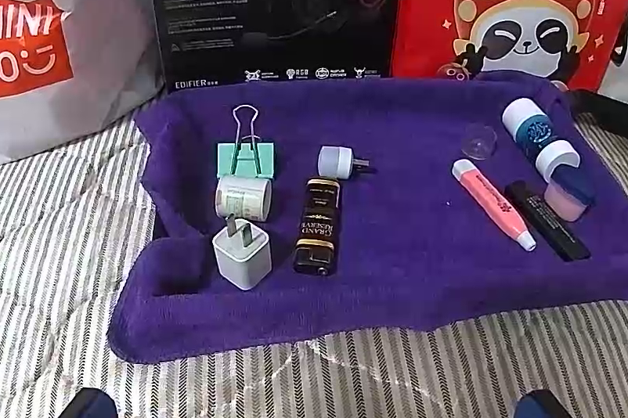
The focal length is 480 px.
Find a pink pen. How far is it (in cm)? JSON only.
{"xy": [492, 203], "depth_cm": 32.2}
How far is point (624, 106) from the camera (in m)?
0.41
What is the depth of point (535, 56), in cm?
39.4
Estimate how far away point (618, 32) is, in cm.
37.5
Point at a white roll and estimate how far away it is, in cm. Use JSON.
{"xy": [243, 199], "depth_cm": 30.1}
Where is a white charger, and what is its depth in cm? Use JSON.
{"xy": [243, 254], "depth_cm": 26.8}
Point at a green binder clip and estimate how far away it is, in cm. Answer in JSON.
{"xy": [247, 159], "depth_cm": 34.1}
